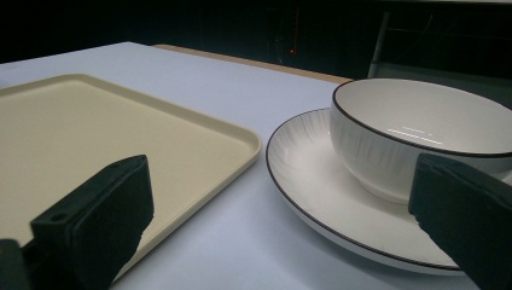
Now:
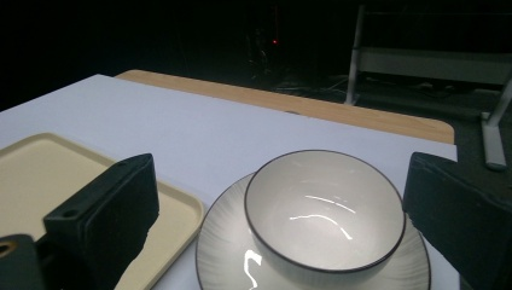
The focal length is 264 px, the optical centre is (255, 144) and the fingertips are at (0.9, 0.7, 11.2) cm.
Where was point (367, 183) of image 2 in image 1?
[461, 109]
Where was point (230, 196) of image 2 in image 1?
[292, 127]
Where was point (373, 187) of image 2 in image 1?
[470, 112]
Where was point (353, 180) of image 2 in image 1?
[441, 109]
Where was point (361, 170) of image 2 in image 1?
[453, 97]
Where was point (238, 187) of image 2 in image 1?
[300, 121]
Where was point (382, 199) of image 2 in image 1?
[484, 122]
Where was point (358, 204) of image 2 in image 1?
[446, 135]
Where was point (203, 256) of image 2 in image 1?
[275, 173]
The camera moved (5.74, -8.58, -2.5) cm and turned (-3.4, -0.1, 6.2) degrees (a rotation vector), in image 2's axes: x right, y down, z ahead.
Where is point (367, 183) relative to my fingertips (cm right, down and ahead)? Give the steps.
In image 1: (461, 109)
Lens distortion: small
With the camera's turn undone = (461, 109) rotated by (3.4, 0.1, -6.2) degrees = (458, 70)
Disparity in y = 70 - 183 = -113 px
Pixels from centre = 70 - 144 = -74 px
Depth = (focal length × move down - pixels from centre × move ahead) / disparity = (264 × (-8.58) - (-74) × (-2.5)) / (-113) = (-2265.12 - 185) / (-113) = -2450.12 / (-113) = 21.7 cm
Right of the camera = (x - centre x) × depth / focal length = (367 - 255) × 21.7 / 264 = 9.2 cm
Down from the camera = (y - centre y) × depth / focal length = (183 - 144) × 21.7 / 264 = 3.2 cm
Offset = (right, down, depth) - fingertips = (9.2, 3.2, 21.7) - (0.9, 0.7, 11.2) = (8.3, 2.5, 10.5) cm
If I closed now, would that point be between the fingertips? no
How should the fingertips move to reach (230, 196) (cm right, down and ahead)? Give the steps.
In image 1: (292, 127)
Lens distortion: small
With the camera's turn undone = (292, 127) rotated by (3.4, 0.1, -6.2) degrees = (290, 107)
Disparity in y = 107 - 196 = -89 px
Pixels from centre = 107 - 144 = -37 px
Depth = (focal length × move down - pixels from centre × move ahead) / disparity = (264 × (-8.58) - (-37) × (-2.5)) / (-89) = (-2265.12 - 92.5) / (-89) = -2357.62 / (-89) = 26.5 cm
Right of the camera = (x - centre x) × depth / focal length = (230 - 255) × 26.5 / 264 = -2.5 cm
Down from the camera = (y - centre y) × depth / focal length = (196 - 144) × 26.5 / 264 = 5.2 cm
Offset = (right, down, depth) - fingertips = (-2.5, 5.2, 26.5) - (0.9, 0.7, 11.2) = (-3.4, 4.5, 15.3) cm
If I closed now, would that point be between the fingertips? no
